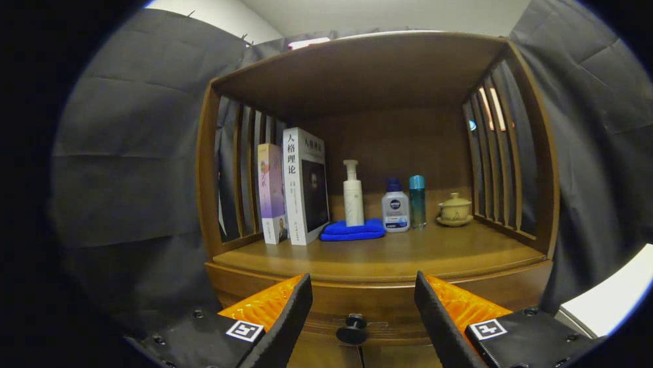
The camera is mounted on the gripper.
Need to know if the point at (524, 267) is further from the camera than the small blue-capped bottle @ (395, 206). no
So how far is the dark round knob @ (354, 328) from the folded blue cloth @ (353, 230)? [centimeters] Close to 25.3 cm.
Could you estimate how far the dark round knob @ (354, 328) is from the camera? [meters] Around 0.202 m.
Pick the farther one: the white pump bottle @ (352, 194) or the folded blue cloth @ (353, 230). The white pump bottle, I'd say.
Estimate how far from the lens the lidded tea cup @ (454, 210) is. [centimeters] 42.3 cm from the camera.
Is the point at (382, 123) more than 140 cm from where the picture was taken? no
